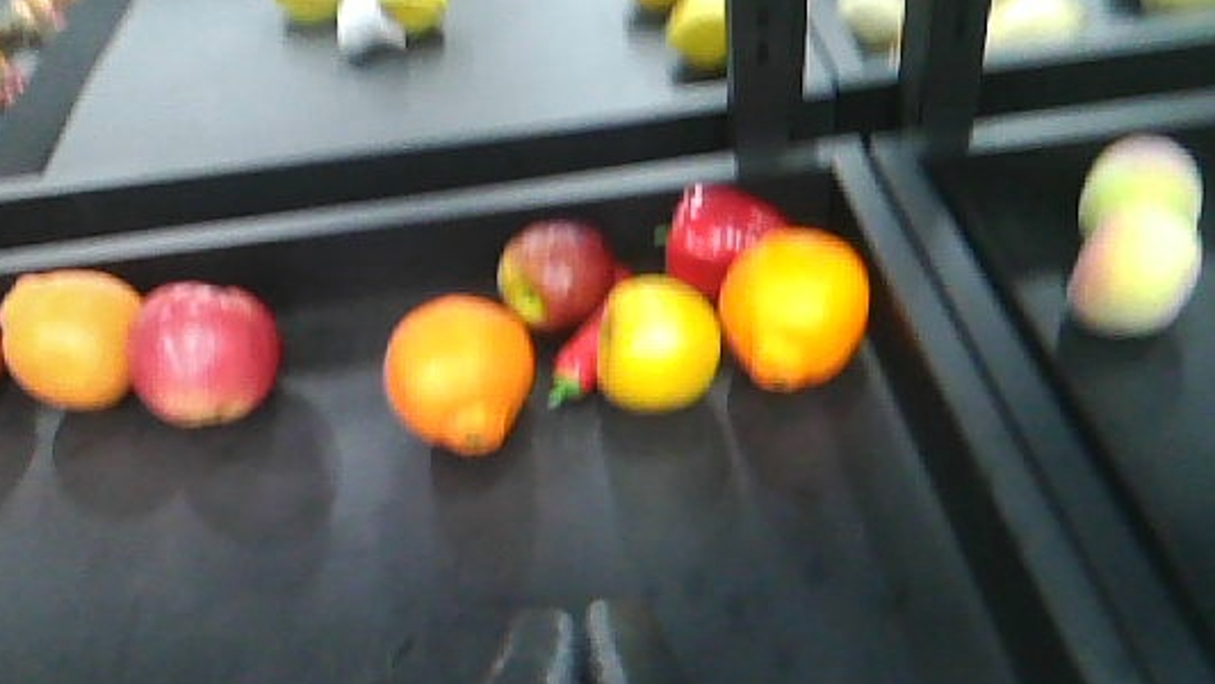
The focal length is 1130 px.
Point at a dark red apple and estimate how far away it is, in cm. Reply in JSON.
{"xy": [555, 274], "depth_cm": 75.0}
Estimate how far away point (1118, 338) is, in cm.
73.0
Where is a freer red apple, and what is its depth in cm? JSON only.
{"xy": [204, 352], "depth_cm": 71.0}
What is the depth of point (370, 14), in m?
1.14
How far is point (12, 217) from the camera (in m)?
0.90
